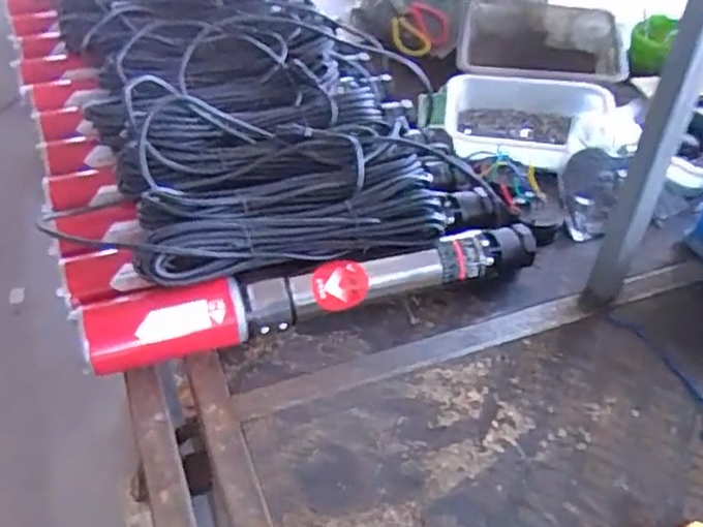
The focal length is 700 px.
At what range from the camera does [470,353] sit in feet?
2.62

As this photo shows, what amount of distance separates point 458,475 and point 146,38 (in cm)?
79.4

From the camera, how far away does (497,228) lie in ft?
2.87

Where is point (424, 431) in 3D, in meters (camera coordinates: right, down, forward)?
(0.075, 0.174, 0.721)

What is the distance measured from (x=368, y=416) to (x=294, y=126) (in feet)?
1.26

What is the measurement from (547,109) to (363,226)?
0.50 m

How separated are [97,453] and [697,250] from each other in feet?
5.01

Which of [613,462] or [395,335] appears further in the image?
[395,335]

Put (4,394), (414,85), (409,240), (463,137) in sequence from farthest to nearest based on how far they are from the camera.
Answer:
(4,394)
(414,85)
(463,137)
(409,240)

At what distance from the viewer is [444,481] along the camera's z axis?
0.69 meters

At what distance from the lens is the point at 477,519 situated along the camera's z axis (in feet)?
2.16

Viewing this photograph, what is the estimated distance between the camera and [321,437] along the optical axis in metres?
0.71

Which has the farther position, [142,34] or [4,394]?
[4,394]

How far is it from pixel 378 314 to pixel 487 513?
25.8cm

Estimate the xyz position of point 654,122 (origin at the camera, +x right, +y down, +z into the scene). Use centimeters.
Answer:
(33.1, -15.4, 76.1)

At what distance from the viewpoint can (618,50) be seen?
1286 millimetres

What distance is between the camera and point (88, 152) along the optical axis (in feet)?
3.04

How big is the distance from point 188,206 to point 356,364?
0.845 feet

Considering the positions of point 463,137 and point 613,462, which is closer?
point 613,462

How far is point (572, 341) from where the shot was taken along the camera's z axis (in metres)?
0.83

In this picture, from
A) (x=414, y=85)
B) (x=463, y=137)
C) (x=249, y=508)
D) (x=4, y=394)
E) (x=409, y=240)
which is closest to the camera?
(x=249, y=508)

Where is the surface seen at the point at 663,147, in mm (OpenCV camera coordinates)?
(329, -123, 737)

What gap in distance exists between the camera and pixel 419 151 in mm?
912
